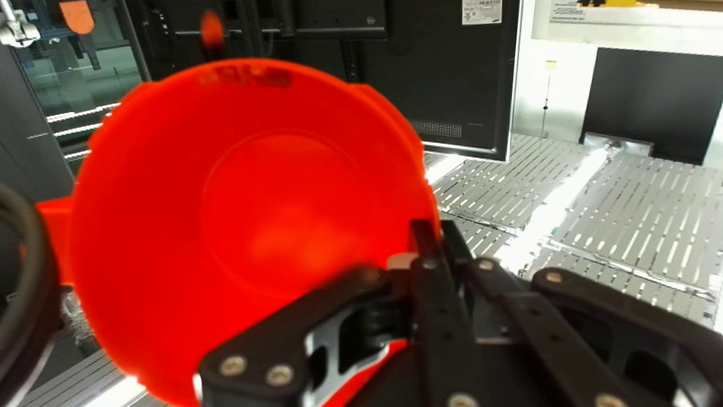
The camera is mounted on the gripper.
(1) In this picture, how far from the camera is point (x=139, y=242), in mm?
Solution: 185mm.
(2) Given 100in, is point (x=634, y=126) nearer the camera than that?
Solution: nope
